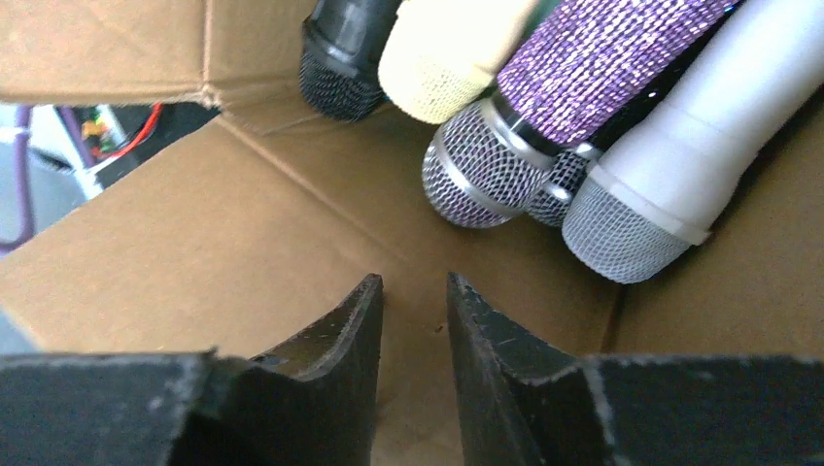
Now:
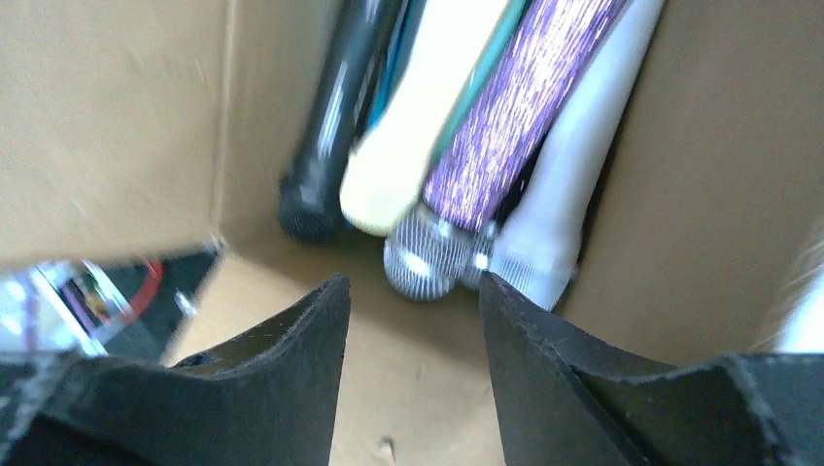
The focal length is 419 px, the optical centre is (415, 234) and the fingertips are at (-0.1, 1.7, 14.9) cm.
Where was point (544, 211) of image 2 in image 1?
[682, 143]
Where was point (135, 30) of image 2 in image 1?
out of view
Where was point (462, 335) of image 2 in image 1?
[507, 281]
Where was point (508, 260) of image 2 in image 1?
[602, 203]
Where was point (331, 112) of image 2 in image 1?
out of view
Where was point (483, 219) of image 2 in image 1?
[583, 132]
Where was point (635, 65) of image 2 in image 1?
out of view
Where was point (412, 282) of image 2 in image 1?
[454, 201]
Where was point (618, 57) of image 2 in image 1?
out of view
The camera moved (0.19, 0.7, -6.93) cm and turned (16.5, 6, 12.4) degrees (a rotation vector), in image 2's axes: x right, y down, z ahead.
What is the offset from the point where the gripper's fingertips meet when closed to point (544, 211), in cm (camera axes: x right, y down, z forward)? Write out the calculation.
Match in image 1: (682, 143)
Lens distortion: small
Corrected for the turn = (682, 143) rotated by (-16.5, -6, -12.4) degrees = (605, 220)
Shift in x = 605 − 544 = 61 px
Pixels from centre = 605 − 415 = 190 px
Depth = (focal length × move right − pixels from centre × move ahead) ÷ shift = (419 × 0.19 − 190 × (-6.93)) ÷ 61 = (79.61 − (-1316.7)) ÷ 61 = 1396.31 ÷ 61 = 22.9 cm
Right of the camera = (x − centre x) × depth ÷ focal length = (544 − 415) × 22.9 ÷ 419 = 7.1 cm
Down from the camera = (y − centre y) × depth ÷ focal length = (211 − 234) × 22.9 ÷ 419 = -1.3 cm
Offset = (right, down, depth) − fingertips = (7.1, -1.3, 22.9) − (-0.1, 1.7, 14.9) = (7.2, -3.0, 8.0) cm
If I closed now, would that point be between the fingertips? no
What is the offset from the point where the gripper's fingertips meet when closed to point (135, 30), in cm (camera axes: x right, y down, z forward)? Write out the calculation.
Match in image 1: out of view, so can't triangulate
Estimated depth ≈ 17.6 cm
Right of the camera ≈ -11.9 cm
Down from the camera ≈ -8.7 cm
Offset = (right, down, depth) − fingertips = (-11.9, -8.7, 17.6) − (-0.1, 1.7, 14.9) = (-11.8, -10.4, 2.7) cm
If I closed now, would that point be between the fingertips? no
